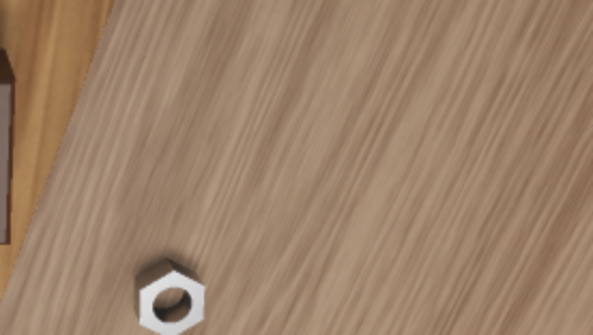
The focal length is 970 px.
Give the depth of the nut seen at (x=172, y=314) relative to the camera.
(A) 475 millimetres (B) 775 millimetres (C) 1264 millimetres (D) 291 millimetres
(D) 291 millimetres
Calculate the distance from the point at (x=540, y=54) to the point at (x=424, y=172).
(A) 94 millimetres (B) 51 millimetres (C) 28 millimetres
(B) 51 millimetres
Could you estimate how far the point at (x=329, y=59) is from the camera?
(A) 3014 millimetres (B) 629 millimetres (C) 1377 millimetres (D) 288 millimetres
(D) 288 millimetres
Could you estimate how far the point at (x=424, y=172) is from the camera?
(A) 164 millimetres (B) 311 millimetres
(B) 311 millimetres
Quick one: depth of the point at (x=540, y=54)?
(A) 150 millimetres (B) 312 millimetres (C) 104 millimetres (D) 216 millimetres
(B) 312 millimetres
